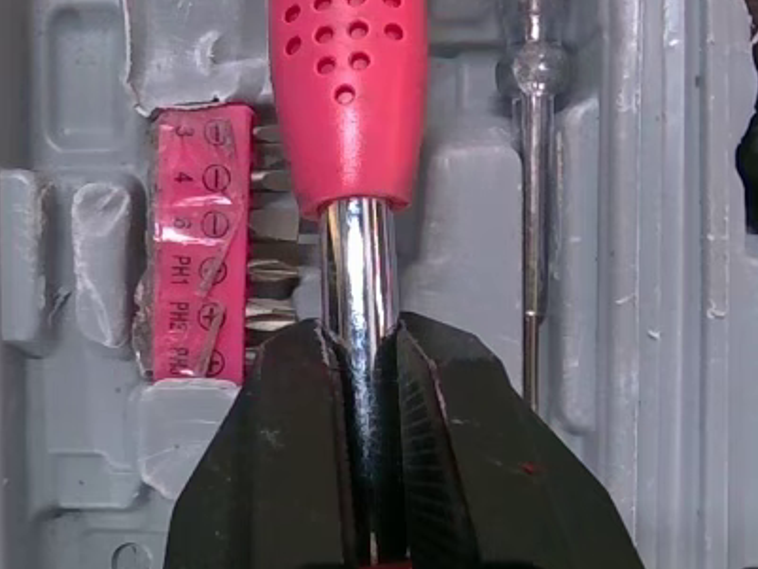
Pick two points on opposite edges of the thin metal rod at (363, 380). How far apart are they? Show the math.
True size: about 4.5 cm
Edges: (357, 199), (369, 561)
Apparent size = sqrt((369 - 357)^2 + (561 - 199)^2) = 362 px
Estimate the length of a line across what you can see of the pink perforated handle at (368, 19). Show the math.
True size: about 2.2 cm
Edges: (270, 21), (423, 19)
Apparent size = sqrt((423 - 270)^2 + (21 - 19)^2) = 153 px
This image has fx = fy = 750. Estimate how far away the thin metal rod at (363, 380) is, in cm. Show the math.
Distance from the camera = focal length * true size / apparent size = 750 * 4.5 / 362 = 9.3 cm
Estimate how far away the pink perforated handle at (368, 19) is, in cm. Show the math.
Distance from the camera = focal length * true size / apparent size = 750 * 2.2 / 153 = 10.8 cm
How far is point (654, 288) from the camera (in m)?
0.120
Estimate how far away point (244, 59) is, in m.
0.127
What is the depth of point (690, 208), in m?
0.120
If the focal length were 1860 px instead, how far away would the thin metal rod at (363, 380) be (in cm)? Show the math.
Distance from the camera = focal length * true size / apparent size = 1860 * 4.5 / 362 = 23.1 cm
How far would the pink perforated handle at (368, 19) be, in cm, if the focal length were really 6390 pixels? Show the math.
Distance from the camera = focal length * true size / apparent size = 6390 * 2.2 / 153 = 91.9 cm
